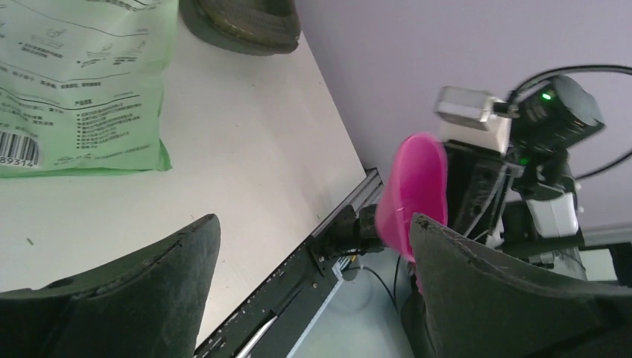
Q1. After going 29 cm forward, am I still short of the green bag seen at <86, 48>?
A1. No

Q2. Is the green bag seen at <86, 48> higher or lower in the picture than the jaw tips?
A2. Higher

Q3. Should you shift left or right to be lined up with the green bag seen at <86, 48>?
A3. left

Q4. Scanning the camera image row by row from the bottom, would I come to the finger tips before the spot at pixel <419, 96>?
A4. Yes

